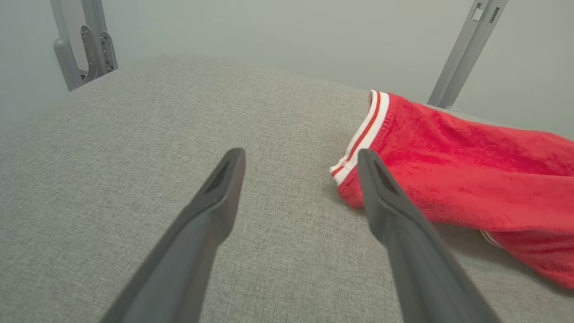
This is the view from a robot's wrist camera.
Is the camera closer to the point at (x=539, y=306) than to the point at (x=95, y=14)? Return a boolean.
Answer:
true
How long would a straight line from the point at (x=467, y=144) to the point at (x=7, y=46) be?
Answer:
88.0 cm
If I'm looking through this camera, how far away is the point at (x=239, y=232)?
Answer:
21.0 cm
Give me the range from the camera to the point at (x=346, y=283).
Answer:
19.1 cm
What's the range from the camera to the point at (x=467, y=144)?
Answer:
25.1 cm
Estimate the camera's range to the point at (x=536, y=39).
Answer:
59.7 cm
i need the depth for the point at (x=7, y=46)
Answer:
58.4 cm
Find the real distance, not the image one, between the point at (x=539, y=306) and the point at (x=346, y=283).
Answer:
13.8 cm
